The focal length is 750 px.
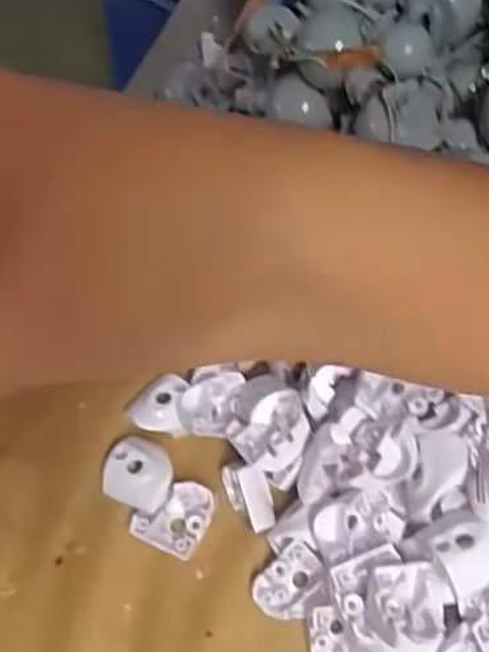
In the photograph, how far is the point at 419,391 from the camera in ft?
1.050

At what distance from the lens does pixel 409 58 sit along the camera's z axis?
0.331 m

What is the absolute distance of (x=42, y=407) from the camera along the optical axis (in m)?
0.370

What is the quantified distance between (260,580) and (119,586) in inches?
2.42

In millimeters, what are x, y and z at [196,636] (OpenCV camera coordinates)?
(-19, 132, 313)

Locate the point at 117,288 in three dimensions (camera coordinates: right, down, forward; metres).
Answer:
(-0.029, -0.008, 0.178)

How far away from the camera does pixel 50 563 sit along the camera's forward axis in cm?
33.3

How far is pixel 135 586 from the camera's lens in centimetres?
32.6

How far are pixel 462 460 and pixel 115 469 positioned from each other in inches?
6.09

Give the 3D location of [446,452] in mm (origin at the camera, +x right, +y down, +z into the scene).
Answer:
(83, 52, 296)

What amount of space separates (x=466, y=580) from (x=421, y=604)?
2.0cm

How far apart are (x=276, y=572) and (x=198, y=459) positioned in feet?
0.224

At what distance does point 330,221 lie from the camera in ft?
0.598

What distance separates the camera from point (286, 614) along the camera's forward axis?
12.46 inches

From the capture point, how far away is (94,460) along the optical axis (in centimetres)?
35.8

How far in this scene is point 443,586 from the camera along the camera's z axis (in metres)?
0.297
